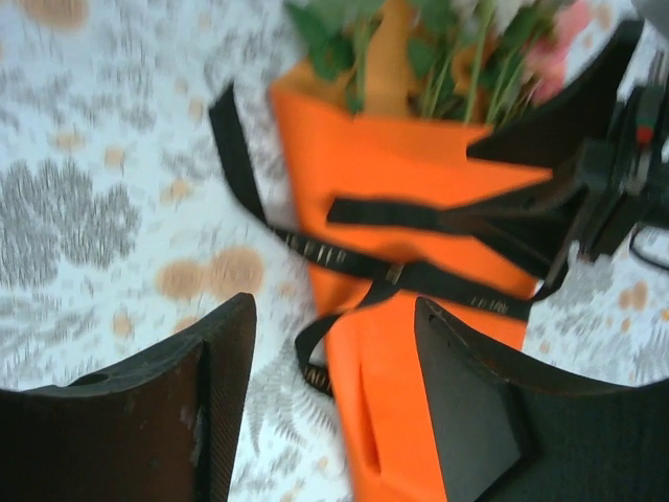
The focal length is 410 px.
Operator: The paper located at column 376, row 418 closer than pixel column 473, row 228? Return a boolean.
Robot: False
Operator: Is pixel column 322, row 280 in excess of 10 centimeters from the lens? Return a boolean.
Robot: True
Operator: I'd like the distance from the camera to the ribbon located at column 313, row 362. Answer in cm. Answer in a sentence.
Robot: It's 35.3 centimeters away.
